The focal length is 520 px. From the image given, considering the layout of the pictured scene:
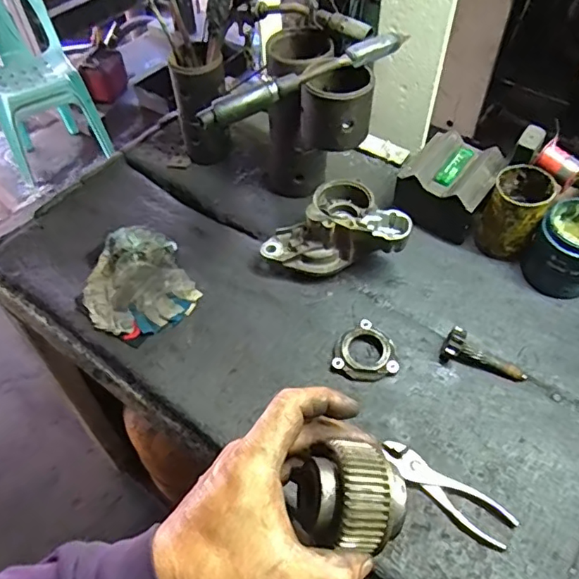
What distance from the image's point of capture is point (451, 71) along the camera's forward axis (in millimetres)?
1172

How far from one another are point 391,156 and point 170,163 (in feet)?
1.212

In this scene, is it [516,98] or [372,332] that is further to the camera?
[516,98]

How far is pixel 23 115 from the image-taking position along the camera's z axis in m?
2.298

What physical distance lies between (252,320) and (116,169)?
386mm

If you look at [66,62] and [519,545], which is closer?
[519,545]

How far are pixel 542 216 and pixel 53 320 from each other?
2.230 ft

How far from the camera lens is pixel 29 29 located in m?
2.357

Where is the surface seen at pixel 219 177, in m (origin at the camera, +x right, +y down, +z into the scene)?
(-0.117, -0.186, 0.865)

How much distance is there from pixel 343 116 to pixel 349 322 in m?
0.261

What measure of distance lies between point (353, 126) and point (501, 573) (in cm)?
51.2

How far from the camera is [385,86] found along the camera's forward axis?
0.967 meters

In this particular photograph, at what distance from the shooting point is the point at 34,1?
2.276 m

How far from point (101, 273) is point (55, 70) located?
1919 mm

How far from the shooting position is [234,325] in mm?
703

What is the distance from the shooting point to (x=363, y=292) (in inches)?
28.18

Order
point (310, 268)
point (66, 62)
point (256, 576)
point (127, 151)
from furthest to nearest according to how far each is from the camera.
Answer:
1. point (66, 62)
2. point (127, 151)
3. point (310, 268)
4. point (256, 576)

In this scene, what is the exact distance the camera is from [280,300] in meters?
0.723

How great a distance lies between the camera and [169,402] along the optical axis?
2.090 ft

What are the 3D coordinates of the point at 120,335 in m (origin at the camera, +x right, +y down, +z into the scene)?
(-0.224, 0.061, 0.692)

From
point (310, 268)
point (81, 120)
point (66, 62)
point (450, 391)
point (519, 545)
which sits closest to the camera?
point (519, 545)

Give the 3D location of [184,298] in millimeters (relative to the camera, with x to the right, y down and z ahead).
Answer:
(-147, 12, 725)

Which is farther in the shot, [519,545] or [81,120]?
[81,120]
